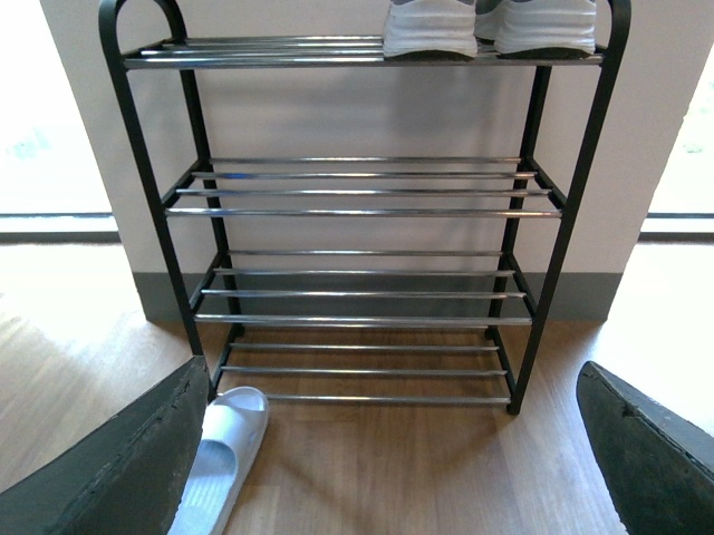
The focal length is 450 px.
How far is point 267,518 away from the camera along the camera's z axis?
572 millimetres

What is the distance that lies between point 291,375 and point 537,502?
417mm

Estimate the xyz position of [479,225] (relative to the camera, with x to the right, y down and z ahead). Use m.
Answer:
(0.208, -0.081, 0.759)

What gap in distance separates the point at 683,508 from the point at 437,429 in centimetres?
64.6

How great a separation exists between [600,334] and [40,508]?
0.940 meters

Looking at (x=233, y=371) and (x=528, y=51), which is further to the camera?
(x=233, y=371)

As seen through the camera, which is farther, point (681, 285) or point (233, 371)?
point (681, 285)

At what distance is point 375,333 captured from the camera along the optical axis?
2.811 feet

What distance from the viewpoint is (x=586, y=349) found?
2.653 feet

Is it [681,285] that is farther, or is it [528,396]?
[681,285]

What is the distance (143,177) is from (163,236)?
0.245 ft

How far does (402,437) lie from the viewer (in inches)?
26.37

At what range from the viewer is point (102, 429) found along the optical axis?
0.241 feet

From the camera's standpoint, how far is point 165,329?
2.847 feet

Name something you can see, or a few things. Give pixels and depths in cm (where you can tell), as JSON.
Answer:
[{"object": "grey sneakers", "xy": [491, 29], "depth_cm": 43.5}, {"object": "rack", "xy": [357, 212]}]

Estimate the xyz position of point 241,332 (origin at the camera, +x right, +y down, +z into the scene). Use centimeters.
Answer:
(-22.4, 11.6, 86.1)

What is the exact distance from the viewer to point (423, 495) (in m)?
0.596

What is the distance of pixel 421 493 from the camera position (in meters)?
0.599
